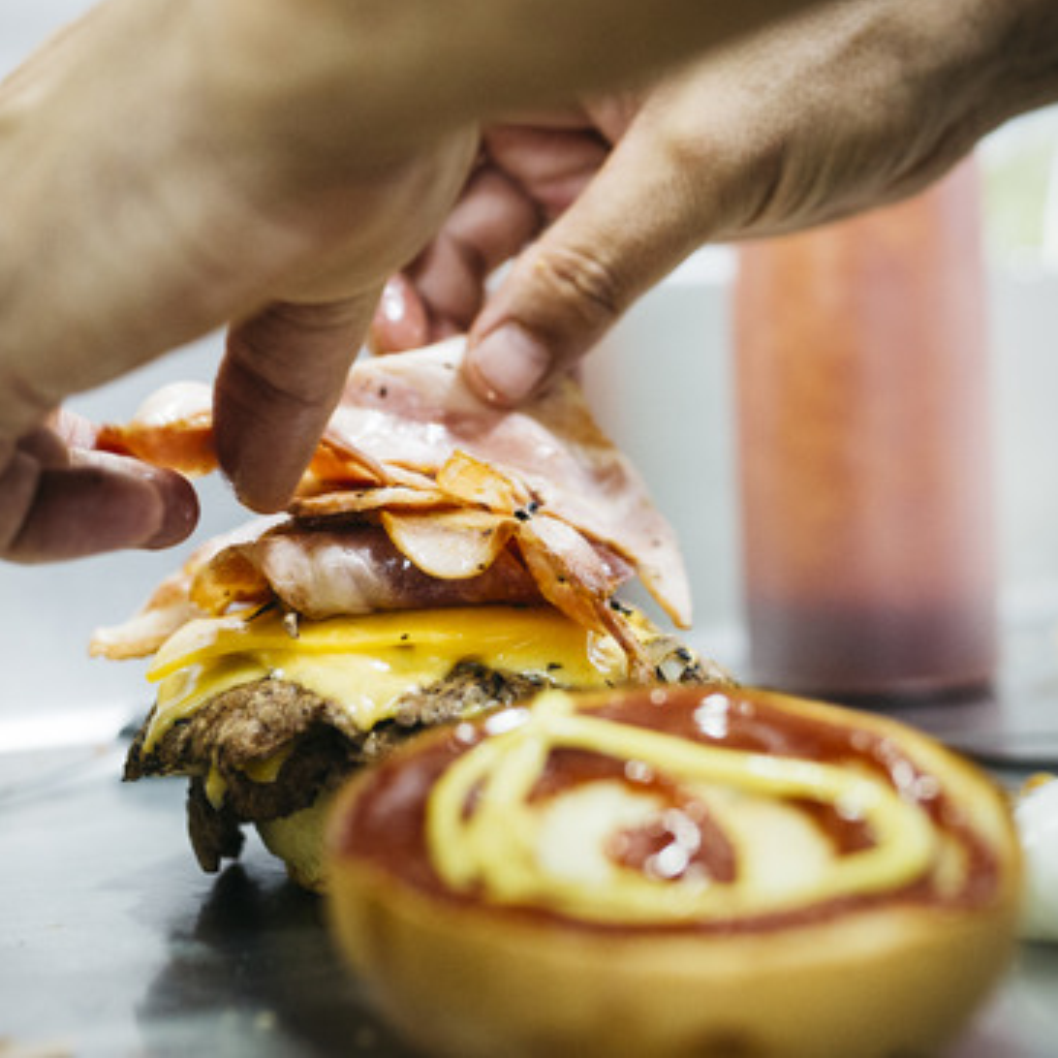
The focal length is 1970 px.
How broad is the red squeeze bottle at (867,454)? Tell me briefly.
Answer:
About 6.9 cm across.
Would a 7 cm slot accommodate the bacon slice at (420,510) widthwise? Return a boolean.
Answer:
true
checking depth order, the red squeeze bottle at (867,454) or the melted cheese slice at (376,655) nearer the camera? Answer in a sentence.
Answer:
It looks like the melted cheese slice is nearer.
Whats the length of the burger patty at (318,739)
Tell me briefly.
Answer:
Probably 10.0 cm.
